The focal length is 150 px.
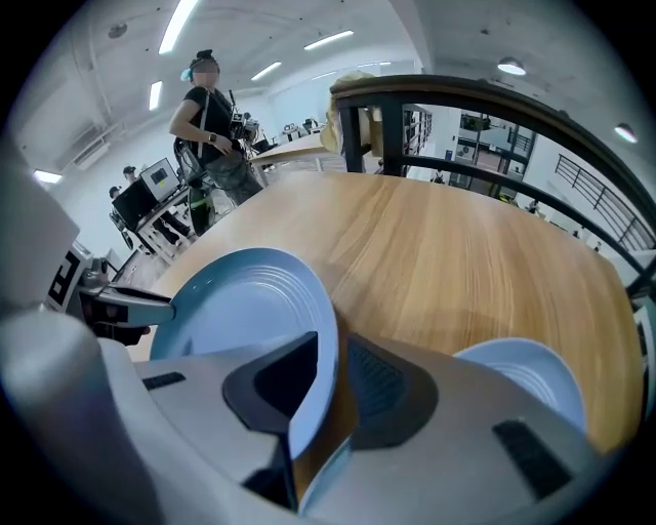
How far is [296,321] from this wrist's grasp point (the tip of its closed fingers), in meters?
0.06

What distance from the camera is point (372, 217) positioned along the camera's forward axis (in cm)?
25.5

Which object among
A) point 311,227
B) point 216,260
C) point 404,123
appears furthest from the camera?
point 404,123

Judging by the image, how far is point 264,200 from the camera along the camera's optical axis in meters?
0.39

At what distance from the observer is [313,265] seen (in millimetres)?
208

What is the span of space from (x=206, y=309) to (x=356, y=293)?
0.696 feet

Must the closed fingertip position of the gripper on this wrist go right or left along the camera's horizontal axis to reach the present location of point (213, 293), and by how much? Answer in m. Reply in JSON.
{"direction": "left", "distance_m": 0.171}

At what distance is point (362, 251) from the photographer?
20.9cm

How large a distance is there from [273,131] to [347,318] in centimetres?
652.7

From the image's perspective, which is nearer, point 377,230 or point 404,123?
point 377,230

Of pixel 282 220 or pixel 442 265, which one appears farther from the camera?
pixel 282 220

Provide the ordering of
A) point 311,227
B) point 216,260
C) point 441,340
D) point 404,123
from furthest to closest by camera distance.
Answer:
point 404,123, point 311,227, point 216,260, point 441,340

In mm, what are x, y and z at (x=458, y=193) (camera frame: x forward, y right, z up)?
(272, 278, 143)

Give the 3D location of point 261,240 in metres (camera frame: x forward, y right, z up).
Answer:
(0.267, -0.132, 0.031)

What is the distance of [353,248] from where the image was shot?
21.5 cm

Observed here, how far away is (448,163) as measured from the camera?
1.134 ft

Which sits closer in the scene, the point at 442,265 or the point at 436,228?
the point at 442,265

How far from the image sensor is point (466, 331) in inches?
4.58

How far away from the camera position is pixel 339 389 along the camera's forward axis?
4.40 inches

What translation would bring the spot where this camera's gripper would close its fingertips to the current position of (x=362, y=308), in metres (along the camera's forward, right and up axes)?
(0.051, 0.038, -0.001)

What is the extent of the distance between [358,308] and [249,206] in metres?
0.39

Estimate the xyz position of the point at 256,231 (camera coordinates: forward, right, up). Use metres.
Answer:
(0.290, -0.155, 0.053)

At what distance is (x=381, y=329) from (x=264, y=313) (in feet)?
0.43

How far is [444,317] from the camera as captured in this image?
132 millimetres

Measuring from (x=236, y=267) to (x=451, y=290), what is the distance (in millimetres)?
281

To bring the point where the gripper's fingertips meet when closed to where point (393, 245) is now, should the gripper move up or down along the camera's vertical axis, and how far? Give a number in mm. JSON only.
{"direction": "up", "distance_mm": 70}

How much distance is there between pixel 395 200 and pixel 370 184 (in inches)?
3.78
